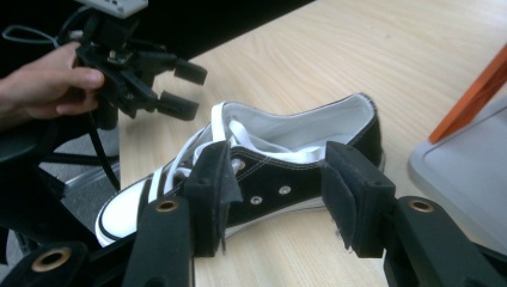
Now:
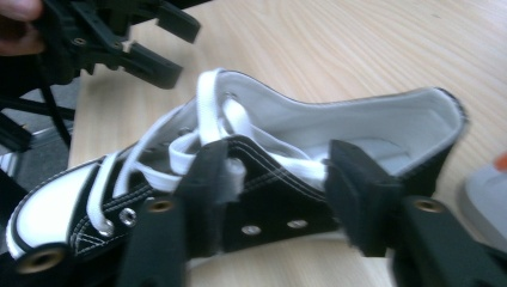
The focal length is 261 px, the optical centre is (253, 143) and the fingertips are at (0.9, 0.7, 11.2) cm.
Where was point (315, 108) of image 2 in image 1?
[289, 118]
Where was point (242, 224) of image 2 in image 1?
[249, 197]
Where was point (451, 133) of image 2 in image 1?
[370, 118]
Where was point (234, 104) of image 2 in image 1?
[236, 123]
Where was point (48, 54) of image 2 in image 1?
[101, 109]
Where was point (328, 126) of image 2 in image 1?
[304, 129]
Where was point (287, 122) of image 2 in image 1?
[274, 130]
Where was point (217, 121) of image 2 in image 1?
[226, 136]
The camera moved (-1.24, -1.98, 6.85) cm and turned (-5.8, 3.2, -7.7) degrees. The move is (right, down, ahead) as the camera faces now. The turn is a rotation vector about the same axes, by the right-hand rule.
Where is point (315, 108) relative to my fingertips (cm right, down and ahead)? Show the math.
Same point in image 1: (289, 118)
Lens distortion: small
Corrected for the turn = (289, 118) rotated by (5.8, -3.2, 7.7) degrees = (279, 95)
Parallax in x = 279 - 315 = -36 px
Pixels from centre = 279 - 253 = 26 px
Depth = (focal length * move right - pixels from centre * move ahead) / parallax = (261 * (-1.24) - 26 * 6.85) / (-36) = (-323.64 - 178.1) / (-36) = -501.74 / (-36) = 13.9 cm
Right of the camera = (x - centre x) * depth / focal length = (315 - 253) * 13.9 / 261 = 3.3 cm
Down from the camera = (y - centre y) * depth / focal length = (108 - 143) * 13.9 / 261 = -1.9 cm
Offset = (right, down, depth) - fingertips = (3.3, -1.9, 13.9) - (0.9, 0.7, 11.2) = (2.4, -2.6, 2.7) cm
Would closing now pinch that exact spot? no
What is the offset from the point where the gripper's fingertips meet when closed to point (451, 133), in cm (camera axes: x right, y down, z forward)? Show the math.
Same point in image 1: (370, 118)
Lens distortion: small
Corrected for the turn = (370, 118) rotated by (5.8, -3.2, 7.7) degrees = (358, 107)
Parallax in x = 358 - 451 = -93 px
Pixels from centre = 358 - 253 = 105 px
Depth = (focal length * move right - pixels from centre * move ahead) / parallax = (261 * (-1.24) - 105 * 6.85) / (-93) = (-323.64 - 719.25) / (-93) = -1042.89 / (-93) = 11.2 cm
Right of the camera = (x - centre x) * depth / focal length = (451 - 253) * 11.2 / 261 = 8.5 cm
Down from the camera = (y - centre y) * depth / focal length = (133 - 143) * 11.2 / 261 = -0.4 cm
Offset = (right, down, depth) - fingertips = (8.5, -0.4, 11.2) - (0.9, 0.7, 11.2) = (7.6, -1.1, 0.0) cm
Would closing now pinch that exact spot? no
